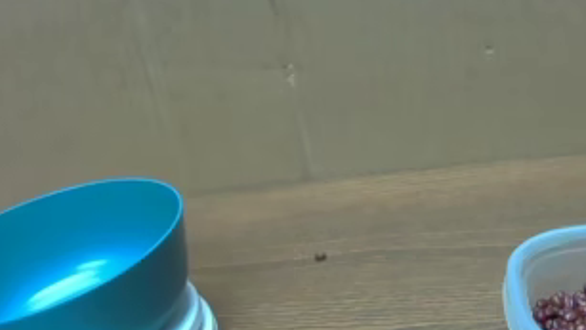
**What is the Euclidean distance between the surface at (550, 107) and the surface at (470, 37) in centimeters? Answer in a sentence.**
I'd say 10.2 centimetres.

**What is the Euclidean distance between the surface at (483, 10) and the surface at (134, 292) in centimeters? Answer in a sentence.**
I'd say 39.2 centimetres.

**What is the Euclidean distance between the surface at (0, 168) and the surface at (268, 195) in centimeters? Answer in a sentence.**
I'd say 32.3 centimetres.

